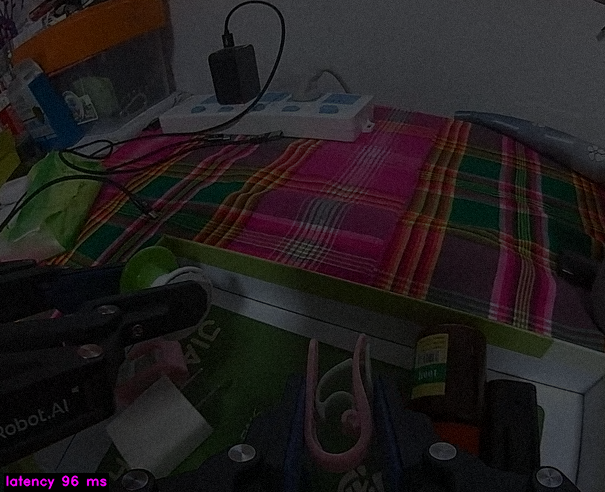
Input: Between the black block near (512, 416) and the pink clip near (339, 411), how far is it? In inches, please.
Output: Straight line: 2.6 inches.
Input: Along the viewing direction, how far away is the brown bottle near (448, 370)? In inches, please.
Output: Around 4.5 inches.
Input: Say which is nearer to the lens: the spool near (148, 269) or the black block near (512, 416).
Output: Closer: the black block
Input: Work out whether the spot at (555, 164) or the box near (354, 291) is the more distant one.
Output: Probably the spot at (555, 164).
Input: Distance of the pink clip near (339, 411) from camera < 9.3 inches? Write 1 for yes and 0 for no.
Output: 1
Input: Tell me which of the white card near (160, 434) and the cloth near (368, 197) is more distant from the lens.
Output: The more distant is the cloth.
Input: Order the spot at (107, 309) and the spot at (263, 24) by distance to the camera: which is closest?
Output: The spot at (107, 309) is nearer the lens.
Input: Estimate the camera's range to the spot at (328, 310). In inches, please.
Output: Estimated at 6.5 inches.
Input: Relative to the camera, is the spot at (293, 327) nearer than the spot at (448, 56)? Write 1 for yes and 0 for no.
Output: 1
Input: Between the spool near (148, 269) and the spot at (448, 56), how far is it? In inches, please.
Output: My estimate is 18.2 inches.
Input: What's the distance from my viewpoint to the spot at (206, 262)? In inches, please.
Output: It's 7.4 inches away.
